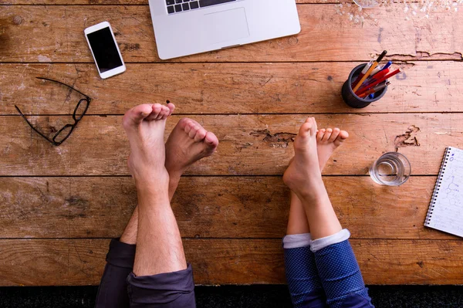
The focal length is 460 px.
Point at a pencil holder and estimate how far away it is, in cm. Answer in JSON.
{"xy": [354, 97], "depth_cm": 110.8}
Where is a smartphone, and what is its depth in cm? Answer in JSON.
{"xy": [105, 49], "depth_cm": 116.8}
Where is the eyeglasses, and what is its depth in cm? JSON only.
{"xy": [66, 127], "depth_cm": 116.5}
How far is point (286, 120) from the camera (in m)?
1.171
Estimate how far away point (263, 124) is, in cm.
117.1
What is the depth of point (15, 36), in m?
1.174
